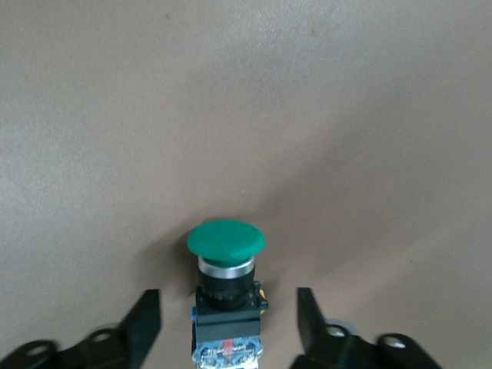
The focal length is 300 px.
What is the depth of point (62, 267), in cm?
15.3
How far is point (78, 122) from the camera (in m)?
0.14
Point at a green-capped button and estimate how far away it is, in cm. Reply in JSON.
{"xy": [226, 242], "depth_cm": 14.3}
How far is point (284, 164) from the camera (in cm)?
16.6
